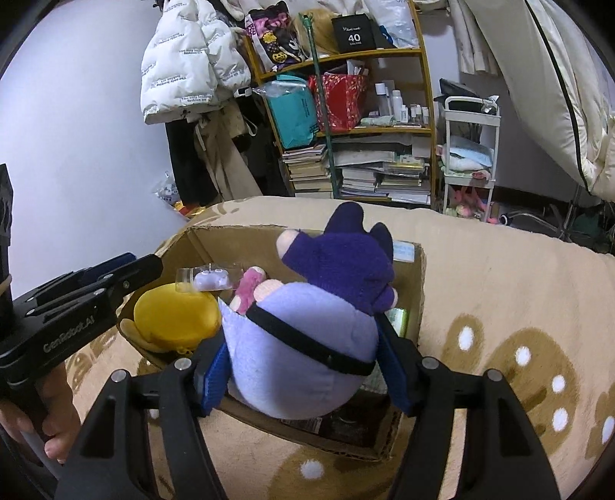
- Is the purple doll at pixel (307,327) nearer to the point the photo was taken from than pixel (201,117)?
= Yes.
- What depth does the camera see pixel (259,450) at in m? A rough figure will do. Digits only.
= 0.17
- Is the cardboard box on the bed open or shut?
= Open
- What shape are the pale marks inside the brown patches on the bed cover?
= Small rounded ovals
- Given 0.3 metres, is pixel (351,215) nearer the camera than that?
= Yes.
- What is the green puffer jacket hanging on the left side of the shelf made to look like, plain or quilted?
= The puffer jacket hanging there is white, not green, and it looks quilted.
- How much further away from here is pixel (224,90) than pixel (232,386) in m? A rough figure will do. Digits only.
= 0.67
